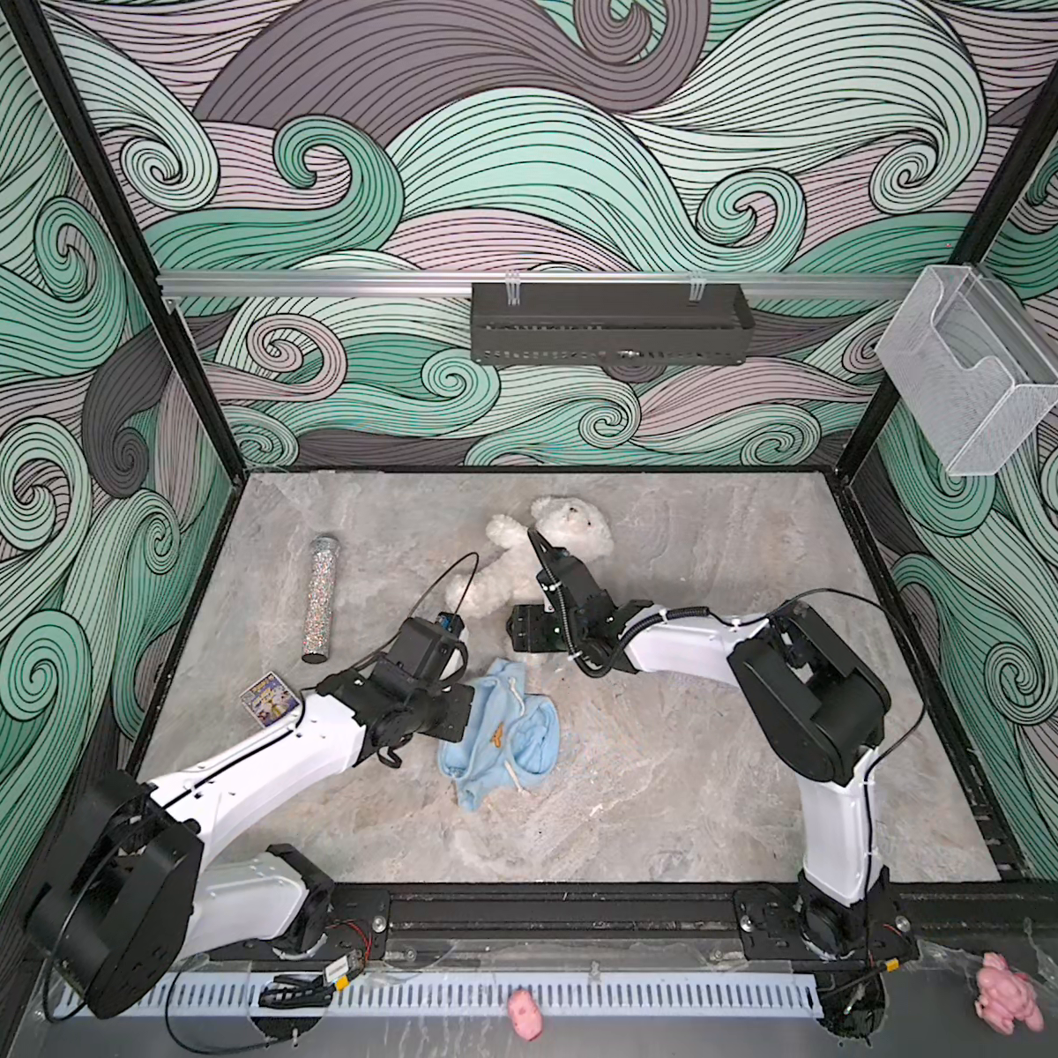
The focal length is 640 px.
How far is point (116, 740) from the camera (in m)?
0.909
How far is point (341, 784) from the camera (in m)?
0.859
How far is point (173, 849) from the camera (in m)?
0.411
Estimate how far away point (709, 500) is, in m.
1.189
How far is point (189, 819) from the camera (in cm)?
43.7
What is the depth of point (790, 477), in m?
1.232
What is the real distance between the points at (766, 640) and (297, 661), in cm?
68.5
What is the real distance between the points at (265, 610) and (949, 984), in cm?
101.6
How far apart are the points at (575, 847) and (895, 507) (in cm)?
80.6
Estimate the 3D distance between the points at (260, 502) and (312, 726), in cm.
73.1
